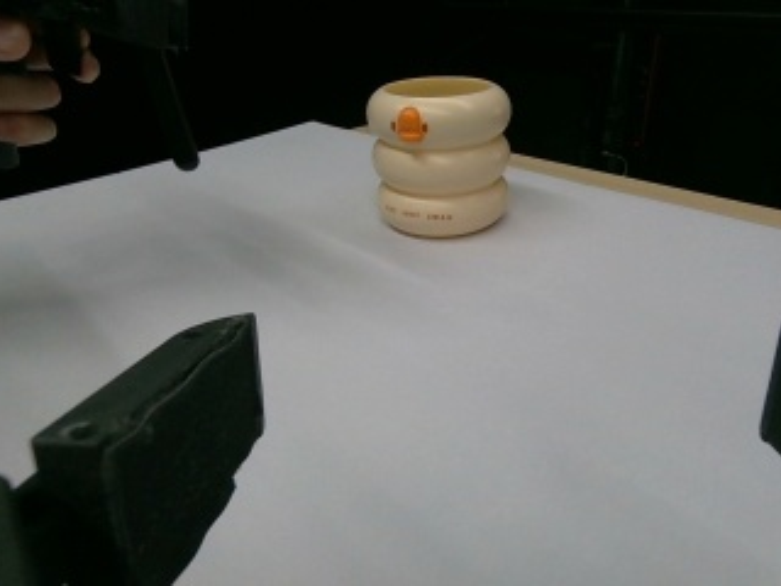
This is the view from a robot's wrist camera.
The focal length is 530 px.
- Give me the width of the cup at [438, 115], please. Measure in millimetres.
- 98 millimetres.
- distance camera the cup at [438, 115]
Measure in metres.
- 0.34 metres.
